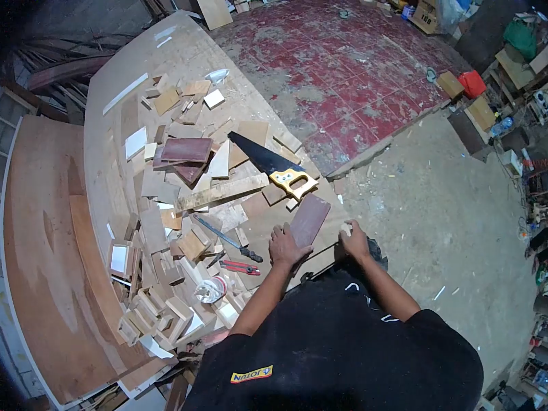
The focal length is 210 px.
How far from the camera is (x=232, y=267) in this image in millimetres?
740

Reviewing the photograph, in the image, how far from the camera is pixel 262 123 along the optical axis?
83.6 centimetres

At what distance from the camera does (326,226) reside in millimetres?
726

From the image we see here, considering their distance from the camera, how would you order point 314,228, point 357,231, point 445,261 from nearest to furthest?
point 357,231 → point 314,228 → point 445,261

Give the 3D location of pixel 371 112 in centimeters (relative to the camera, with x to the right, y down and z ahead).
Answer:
(74.6, -73.8, 140.9)

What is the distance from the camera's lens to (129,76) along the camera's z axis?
99.5 centimetres

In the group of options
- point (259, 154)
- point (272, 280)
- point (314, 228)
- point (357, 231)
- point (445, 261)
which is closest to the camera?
point (272, 280)

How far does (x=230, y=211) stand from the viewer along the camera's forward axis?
785 mm

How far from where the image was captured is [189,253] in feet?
2.310

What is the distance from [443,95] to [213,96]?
2064 millimetres

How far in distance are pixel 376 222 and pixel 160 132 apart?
1487 millimetres

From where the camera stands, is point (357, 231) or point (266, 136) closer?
point (357, 231)

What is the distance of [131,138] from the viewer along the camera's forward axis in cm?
89.0

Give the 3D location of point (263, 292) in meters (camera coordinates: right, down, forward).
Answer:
(-0.029, 0.214, 0.492)

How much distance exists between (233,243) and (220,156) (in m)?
0.345

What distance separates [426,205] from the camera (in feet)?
4.579

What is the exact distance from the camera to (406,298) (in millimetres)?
411

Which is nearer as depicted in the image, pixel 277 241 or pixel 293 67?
pixel 277 241

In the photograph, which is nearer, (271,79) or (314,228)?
(314,228)

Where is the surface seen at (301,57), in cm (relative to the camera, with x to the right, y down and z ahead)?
(22.3, -134.9, 156.1)

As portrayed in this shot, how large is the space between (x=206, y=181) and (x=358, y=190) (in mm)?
1087

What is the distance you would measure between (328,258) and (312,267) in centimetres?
6.4

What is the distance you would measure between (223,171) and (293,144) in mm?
289
